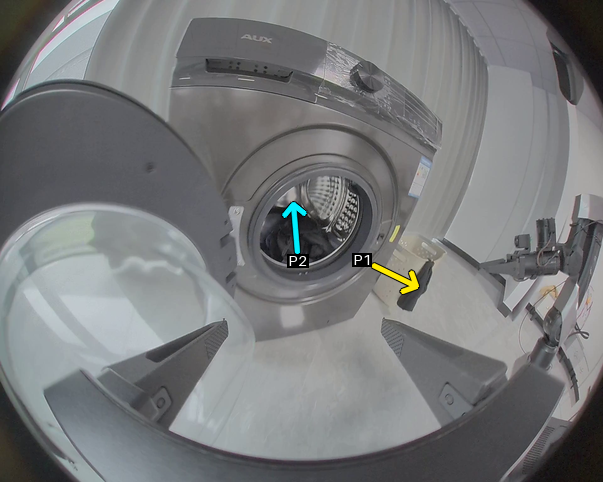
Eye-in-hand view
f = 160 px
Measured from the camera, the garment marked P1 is 65.2 cm away.
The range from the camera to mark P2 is 60.5 cm.
